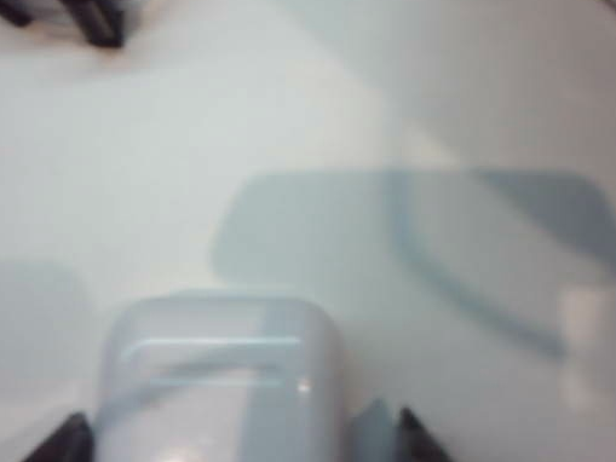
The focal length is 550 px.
Input: How far does the spot at column 529, row 362 lie from the point of view of this shot?
[A] 0.051 m
[B] 0.106 m
Output: B
Input: The spot at column 511, row 331 is how far from the camera?
[A] 0.045 m
[B] 0.069 m
[C] 0.107 m
[D] 0.029 m
Output: C
Input: What distance is the spot at column 550, row 357 from the camera at?
[A] 0.221 m
[B] 0.106 m
Output: B
Input: Guess how far the spot at column 506, row 254 is from the lens.
[A] 0.111 m
[B] 0.065 m
[C] 0.038 m
Output: A
Input: how far away is the spot at column 226, row 82 from the camera in this shot
[A] 0.120 m
[B] 0.067 m
Output: A
Input: How far off is the spot at column 490, row 150 from whoever took this picture?
[A] 0.236 m
[B] 0.116 m
[C] 0.481 m
Output: B
